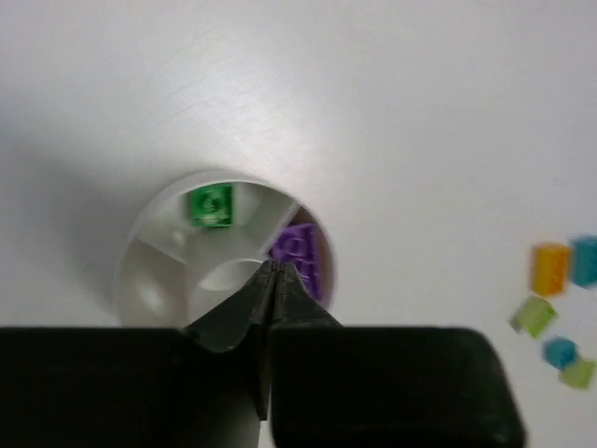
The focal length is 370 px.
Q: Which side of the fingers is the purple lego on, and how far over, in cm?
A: 0.7 centimetres right.
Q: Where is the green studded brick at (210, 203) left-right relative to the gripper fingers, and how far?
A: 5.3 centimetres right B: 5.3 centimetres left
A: B
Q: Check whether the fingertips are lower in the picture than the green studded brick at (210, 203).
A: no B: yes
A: B
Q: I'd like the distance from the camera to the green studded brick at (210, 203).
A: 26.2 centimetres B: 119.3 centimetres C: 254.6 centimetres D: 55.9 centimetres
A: A
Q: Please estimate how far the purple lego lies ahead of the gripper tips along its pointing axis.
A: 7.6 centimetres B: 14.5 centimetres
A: A
